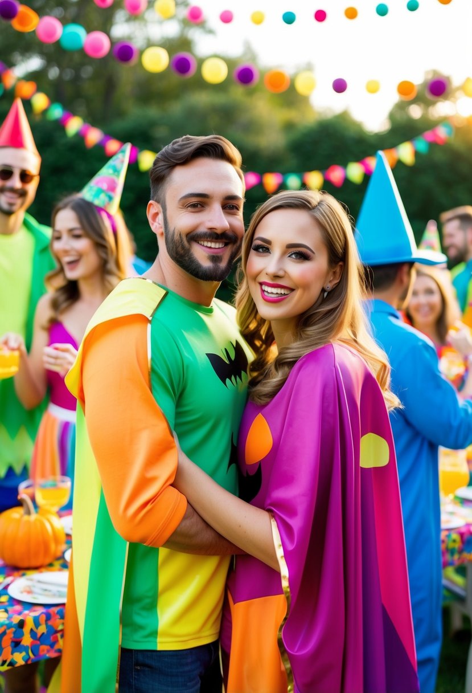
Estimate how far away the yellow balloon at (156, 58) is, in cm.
499.2
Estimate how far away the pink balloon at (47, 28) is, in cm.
469.9
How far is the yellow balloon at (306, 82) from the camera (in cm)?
554.3
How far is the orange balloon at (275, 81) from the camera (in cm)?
548.0
